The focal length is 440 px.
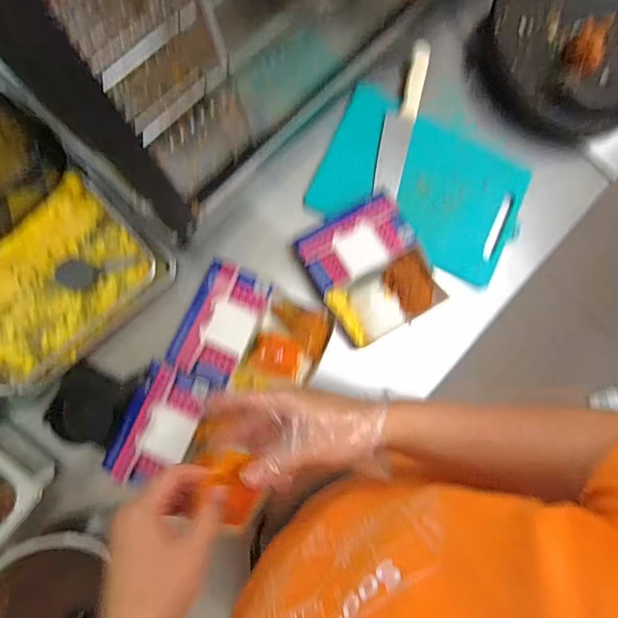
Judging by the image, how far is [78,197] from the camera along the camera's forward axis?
2.175 feet

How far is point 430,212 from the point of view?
2.468 feet

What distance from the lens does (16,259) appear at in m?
0.658

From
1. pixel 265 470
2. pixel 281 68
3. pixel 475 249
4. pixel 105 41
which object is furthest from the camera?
pixel 475 249

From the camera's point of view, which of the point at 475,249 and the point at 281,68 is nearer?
the point at 281,68

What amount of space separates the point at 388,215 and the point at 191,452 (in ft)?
1.537

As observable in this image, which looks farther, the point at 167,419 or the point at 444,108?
the point at 444,108

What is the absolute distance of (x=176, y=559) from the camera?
1.171 feet

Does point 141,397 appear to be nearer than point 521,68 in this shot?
Yes

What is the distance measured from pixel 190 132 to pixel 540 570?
62.0 centimetres

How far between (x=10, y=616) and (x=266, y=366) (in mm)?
484

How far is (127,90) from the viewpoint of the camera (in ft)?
1.967

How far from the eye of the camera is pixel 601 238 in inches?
72.33

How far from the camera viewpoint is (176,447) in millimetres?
631

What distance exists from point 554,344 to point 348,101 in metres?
1.706

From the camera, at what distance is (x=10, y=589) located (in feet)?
1.959

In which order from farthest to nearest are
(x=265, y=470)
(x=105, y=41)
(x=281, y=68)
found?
(x=281, y=68) > (x=105, y=41) > (x=265, y=470)

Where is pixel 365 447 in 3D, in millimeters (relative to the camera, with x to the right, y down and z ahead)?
(52, 127, 398)

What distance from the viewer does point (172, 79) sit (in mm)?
620

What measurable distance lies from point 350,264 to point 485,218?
27.1 cm

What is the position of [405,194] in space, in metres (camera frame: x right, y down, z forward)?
(0.166, -0.197, 0.750)

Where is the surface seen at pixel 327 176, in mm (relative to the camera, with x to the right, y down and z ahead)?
(33, -230, 755)

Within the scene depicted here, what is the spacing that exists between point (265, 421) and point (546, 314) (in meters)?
1.947
